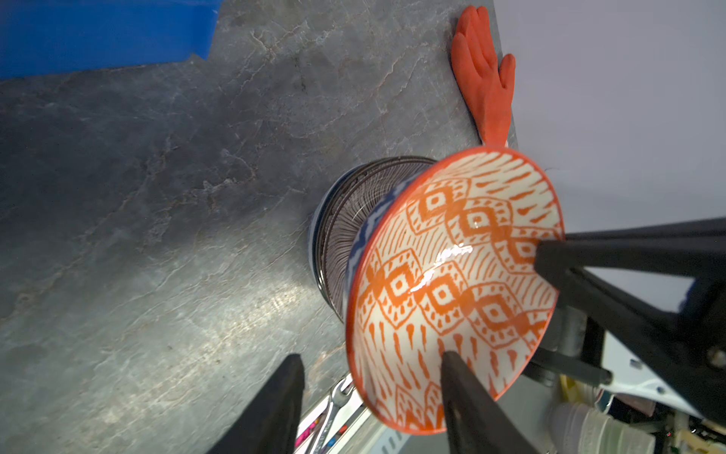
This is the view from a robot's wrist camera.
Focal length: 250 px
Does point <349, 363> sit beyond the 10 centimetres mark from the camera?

no

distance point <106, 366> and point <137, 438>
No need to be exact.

5 centimetres

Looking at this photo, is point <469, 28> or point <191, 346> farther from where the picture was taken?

point <469, 28>

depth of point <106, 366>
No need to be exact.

15 centimetres

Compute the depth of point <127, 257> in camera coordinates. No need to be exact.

16 centimetres

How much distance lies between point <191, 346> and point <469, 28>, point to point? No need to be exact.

42 centimetres

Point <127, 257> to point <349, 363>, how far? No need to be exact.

16 centimetres

